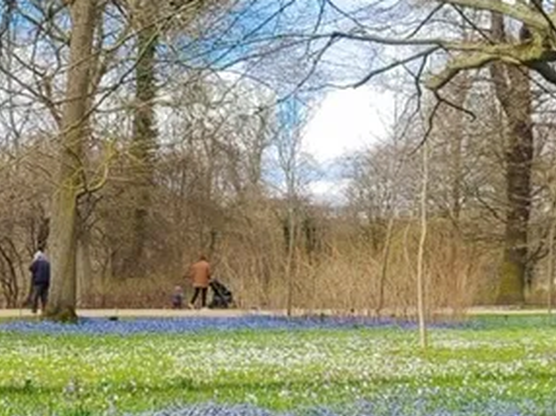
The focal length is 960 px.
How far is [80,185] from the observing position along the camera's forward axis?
23.2 metres

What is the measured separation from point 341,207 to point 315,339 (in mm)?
32428

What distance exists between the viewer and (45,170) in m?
26.4

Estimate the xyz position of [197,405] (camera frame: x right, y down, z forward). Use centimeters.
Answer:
(-73, 180, 862)

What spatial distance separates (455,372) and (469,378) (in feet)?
2.82

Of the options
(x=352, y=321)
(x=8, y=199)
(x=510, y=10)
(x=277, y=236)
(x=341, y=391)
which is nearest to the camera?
(x=510, y=10)

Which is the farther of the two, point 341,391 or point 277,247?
point 277,247

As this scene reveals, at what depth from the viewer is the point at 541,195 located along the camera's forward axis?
4440cm

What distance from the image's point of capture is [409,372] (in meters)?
12.8

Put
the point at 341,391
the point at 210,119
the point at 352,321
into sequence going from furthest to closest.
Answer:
the point at 352,321 → the point at 210,119 → the point at 341,391

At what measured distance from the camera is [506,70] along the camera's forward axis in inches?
1352

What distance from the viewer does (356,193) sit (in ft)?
168

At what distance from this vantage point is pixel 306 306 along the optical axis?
2731 cm

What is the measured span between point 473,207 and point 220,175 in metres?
12.7

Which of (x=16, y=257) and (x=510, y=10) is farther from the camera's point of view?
(x=16, y=257)

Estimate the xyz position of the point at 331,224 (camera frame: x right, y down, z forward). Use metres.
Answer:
(2.37, 0.76, 42.67)

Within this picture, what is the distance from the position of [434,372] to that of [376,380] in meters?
1.43

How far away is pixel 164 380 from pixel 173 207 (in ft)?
102

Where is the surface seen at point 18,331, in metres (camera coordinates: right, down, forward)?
(-5.55, 2.64, 20.25)

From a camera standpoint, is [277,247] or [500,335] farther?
[277,247]

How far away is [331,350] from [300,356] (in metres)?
1.45

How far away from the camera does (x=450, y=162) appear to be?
43.0 m

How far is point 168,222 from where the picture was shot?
41.9 metres
